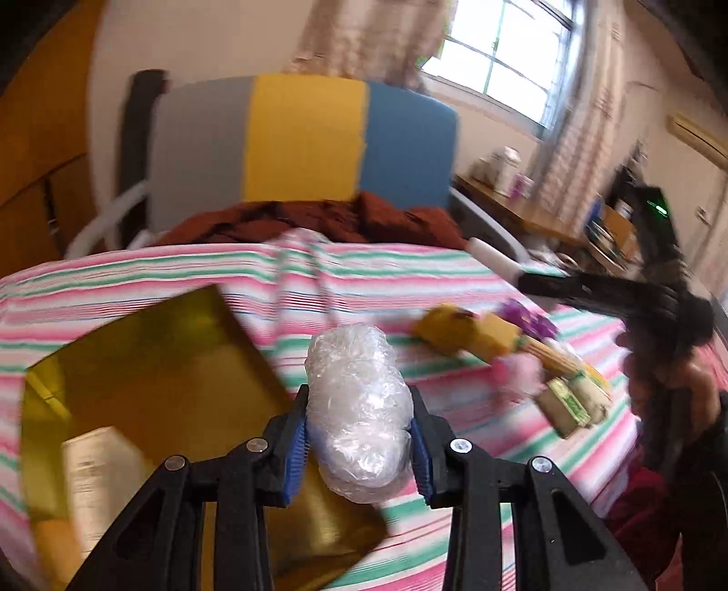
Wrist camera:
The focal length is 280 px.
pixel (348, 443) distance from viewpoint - 8.4 cm.
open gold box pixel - (150, 391)
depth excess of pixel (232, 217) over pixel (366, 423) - 49.6 cm.
